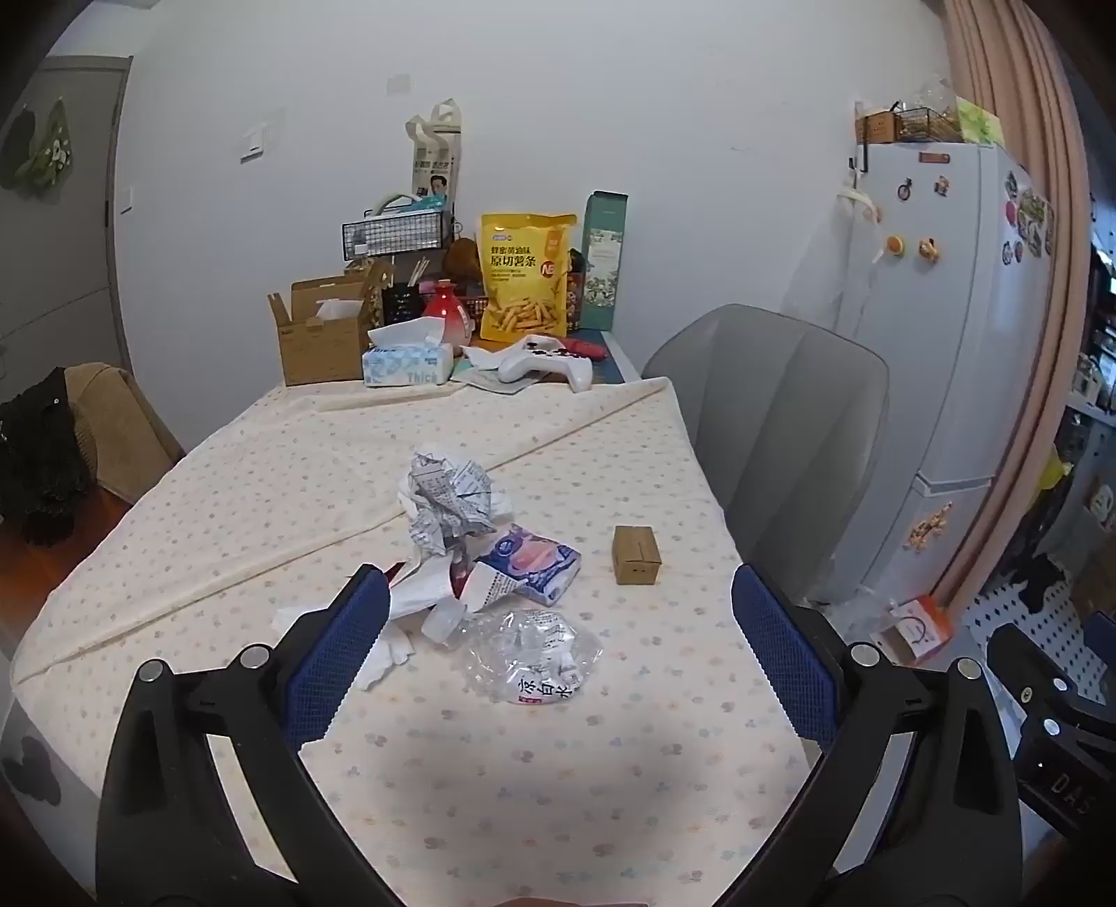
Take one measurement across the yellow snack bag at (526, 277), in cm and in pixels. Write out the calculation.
Real size ~ 17.7 cm
Edge pixels: (483, 277), (566, 277)
Apparent size = 566 - 483 = 83 px
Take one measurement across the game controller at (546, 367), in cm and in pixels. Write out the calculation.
Real size ~ 14.7 cm
Edge pixels: (502, 362), (592, 374)
Apparent size = sqrt((592 - 502)**2 + (374 - 362)**2) = 91 px
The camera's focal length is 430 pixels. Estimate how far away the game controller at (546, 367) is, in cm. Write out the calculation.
Distance = focal length * real size / apparent size = 430 * 14.7 / 91 = 69.5 cm
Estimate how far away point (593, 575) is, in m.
0.340
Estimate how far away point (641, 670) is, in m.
0.260
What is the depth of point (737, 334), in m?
0.725
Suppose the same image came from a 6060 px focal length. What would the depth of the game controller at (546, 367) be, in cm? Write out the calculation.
Distance = focal length * real size / apparent size = 6060 * 14.7 / 91 = 978.9 cm
